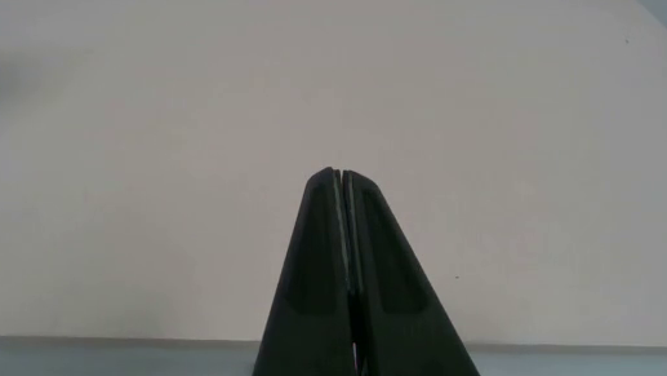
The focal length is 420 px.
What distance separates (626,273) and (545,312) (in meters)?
0.069

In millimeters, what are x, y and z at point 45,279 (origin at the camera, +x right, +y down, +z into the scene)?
(-200, 64, 279)

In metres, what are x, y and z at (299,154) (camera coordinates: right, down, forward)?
(-0.030, -0.029, 0.362)

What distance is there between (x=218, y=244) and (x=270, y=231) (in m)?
0.039

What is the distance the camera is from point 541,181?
348 millimetres

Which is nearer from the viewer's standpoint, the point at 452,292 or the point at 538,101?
the point at 452,292

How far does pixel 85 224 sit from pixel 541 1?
1.812ft

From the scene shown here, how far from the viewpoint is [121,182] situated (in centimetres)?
33.6

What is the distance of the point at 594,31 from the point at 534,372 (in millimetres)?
395

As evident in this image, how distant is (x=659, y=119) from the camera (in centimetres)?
39.5

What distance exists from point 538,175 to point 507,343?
0.489ft

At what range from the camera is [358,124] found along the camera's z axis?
0.388 meters

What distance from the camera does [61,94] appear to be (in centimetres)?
40.8

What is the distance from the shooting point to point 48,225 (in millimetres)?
308

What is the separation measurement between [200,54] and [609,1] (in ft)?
1.598

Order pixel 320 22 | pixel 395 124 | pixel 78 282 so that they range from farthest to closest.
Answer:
pixel 320 22 > pixel 395 124 > pixel 78 282

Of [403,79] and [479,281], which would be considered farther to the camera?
[403,79]

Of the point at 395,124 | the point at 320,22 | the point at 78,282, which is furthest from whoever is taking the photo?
the point at 320,22

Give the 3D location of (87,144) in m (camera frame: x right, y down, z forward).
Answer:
(-0.220, -0.039, 0.364)

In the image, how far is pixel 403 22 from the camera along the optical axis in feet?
1.643

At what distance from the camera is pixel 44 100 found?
0.403 meters

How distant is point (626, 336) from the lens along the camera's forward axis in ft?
0.883

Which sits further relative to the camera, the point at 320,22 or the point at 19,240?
the point at 320,22
